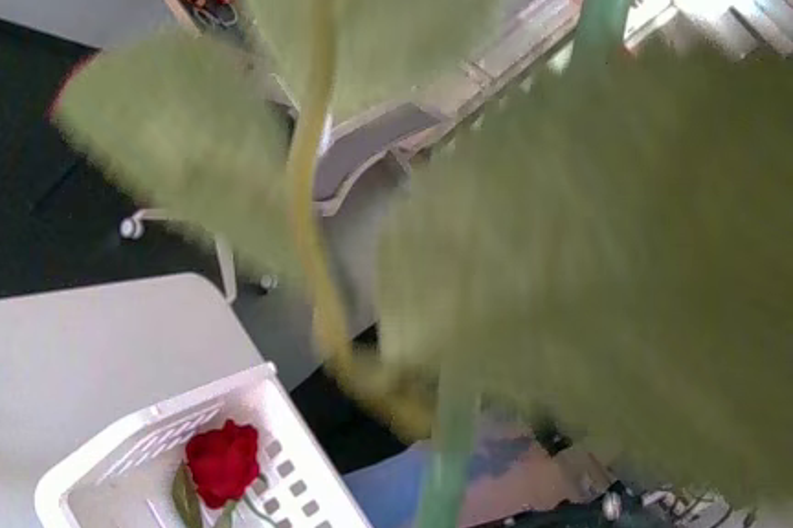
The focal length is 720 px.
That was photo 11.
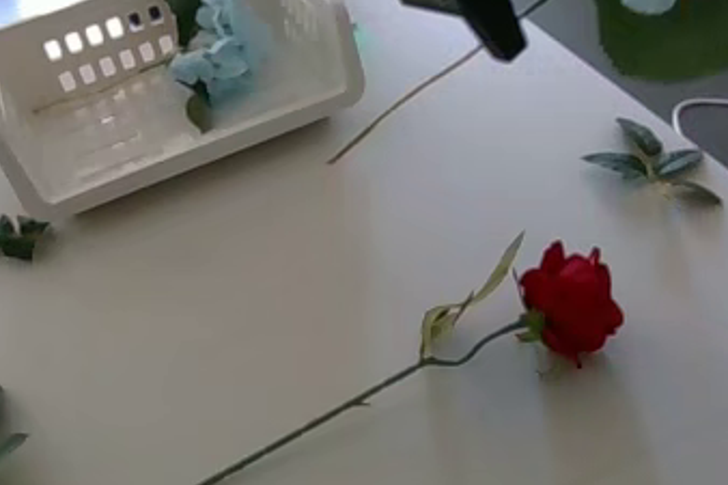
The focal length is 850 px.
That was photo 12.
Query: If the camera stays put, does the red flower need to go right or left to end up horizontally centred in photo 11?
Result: right
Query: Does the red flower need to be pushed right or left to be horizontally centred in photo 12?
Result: left
